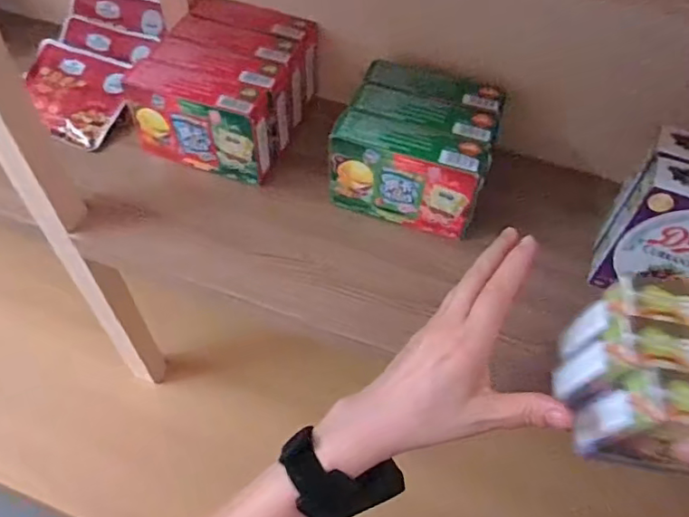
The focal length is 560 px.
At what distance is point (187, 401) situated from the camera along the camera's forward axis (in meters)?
0.774

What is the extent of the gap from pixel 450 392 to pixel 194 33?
0.459m

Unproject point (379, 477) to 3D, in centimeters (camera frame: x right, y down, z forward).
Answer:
(2.5, 15.4, 37.6)

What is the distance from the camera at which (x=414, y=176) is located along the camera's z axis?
51.2cm

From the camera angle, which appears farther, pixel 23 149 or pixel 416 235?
pixel 416 235

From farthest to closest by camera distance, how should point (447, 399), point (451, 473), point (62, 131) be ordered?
1. point (451, 473)
2. point (62, 131)
3. point (447, 399)

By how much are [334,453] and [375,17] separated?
522 millimetres

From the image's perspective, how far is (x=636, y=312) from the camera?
0.304m

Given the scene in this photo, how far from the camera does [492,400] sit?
329 mm

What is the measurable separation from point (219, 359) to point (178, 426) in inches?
4.28

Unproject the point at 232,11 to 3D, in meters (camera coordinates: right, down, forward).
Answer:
(-0.124, -0.269, 0.642)

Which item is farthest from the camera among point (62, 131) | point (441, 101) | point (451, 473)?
point (451, 473)

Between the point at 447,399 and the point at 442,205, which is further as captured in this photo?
the point at 442,205

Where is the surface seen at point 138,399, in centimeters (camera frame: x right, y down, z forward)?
(-29.5, 20.4, 78.1)

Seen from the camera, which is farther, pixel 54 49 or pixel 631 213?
pixel 54 49

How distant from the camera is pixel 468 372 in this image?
0.330 metres

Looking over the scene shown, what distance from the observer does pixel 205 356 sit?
79.2 centimetres

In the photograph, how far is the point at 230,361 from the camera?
0.789 m

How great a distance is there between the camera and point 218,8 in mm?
642

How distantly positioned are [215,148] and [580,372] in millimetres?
404

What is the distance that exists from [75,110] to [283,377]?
0.419 meters

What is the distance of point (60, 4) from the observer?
74.8 centimetres

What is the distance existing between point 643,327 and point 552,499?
50.9 centimetres
